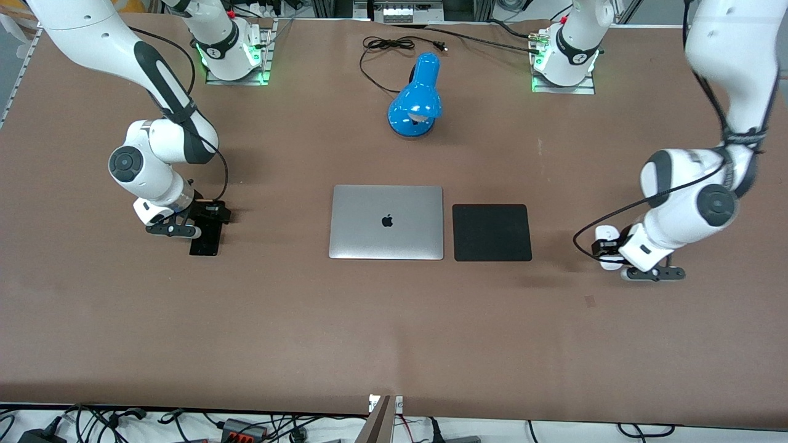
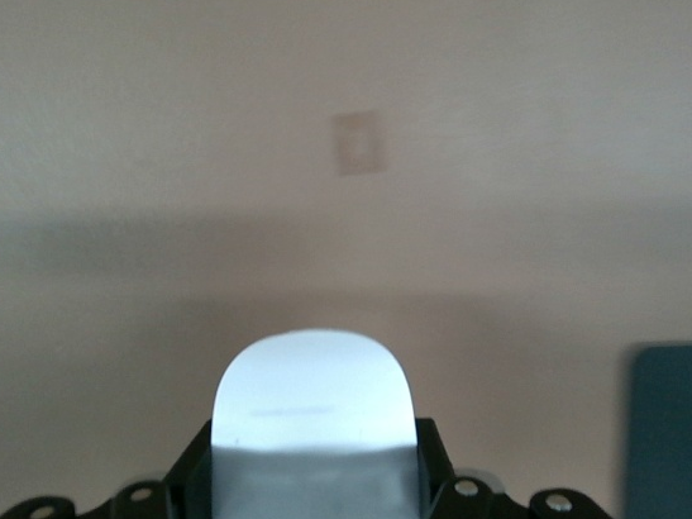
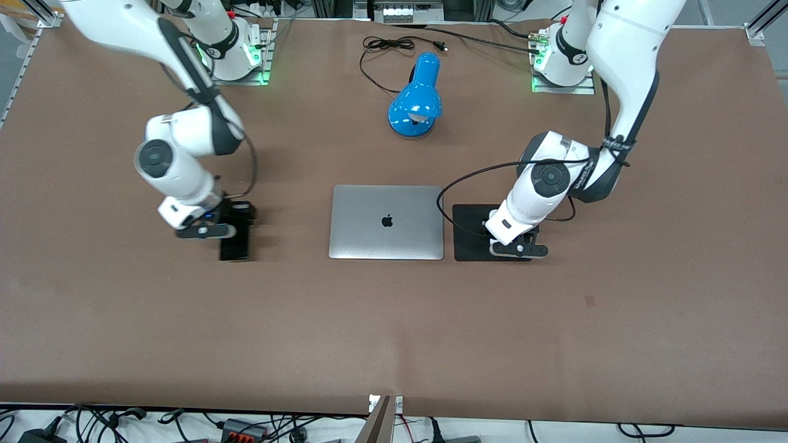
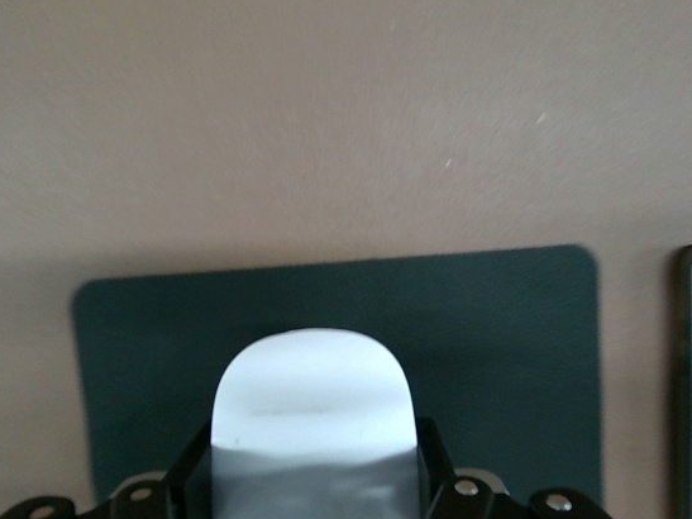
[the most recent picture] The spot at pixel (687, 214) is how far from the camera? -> 19.0 centimetres
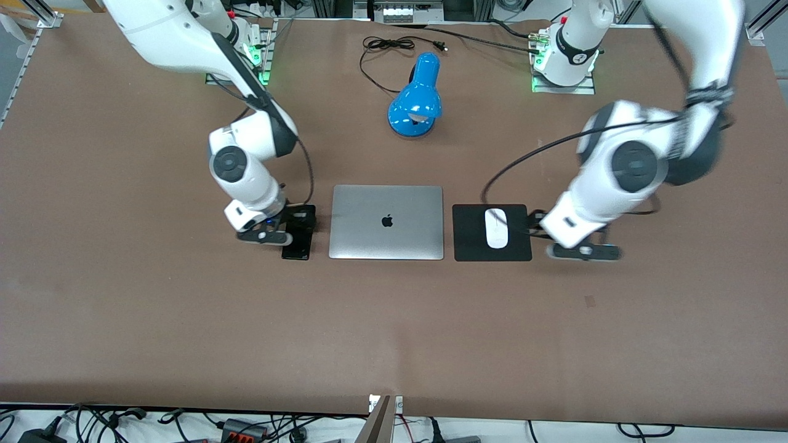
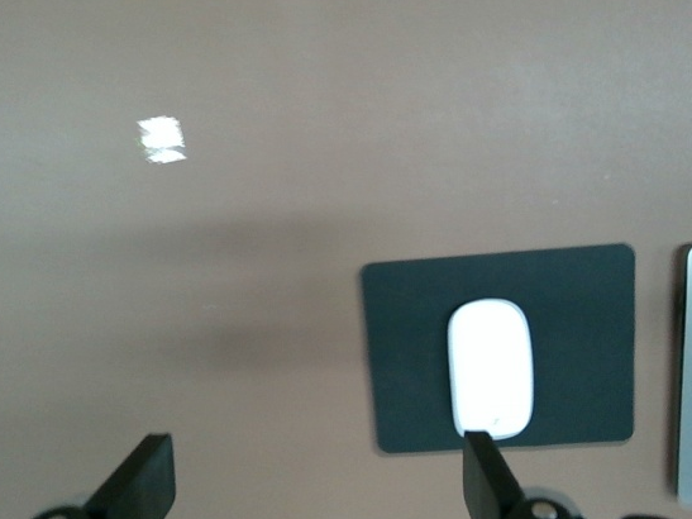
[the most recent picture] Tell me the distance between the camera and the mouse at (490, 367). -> 37.3 centimetres
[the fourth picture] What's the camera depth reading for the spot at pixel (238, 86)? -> 18.1 centimetres
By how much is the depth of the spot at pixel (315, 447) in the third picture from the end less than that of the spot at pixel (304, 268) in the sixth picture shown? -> 23.9 centimetres
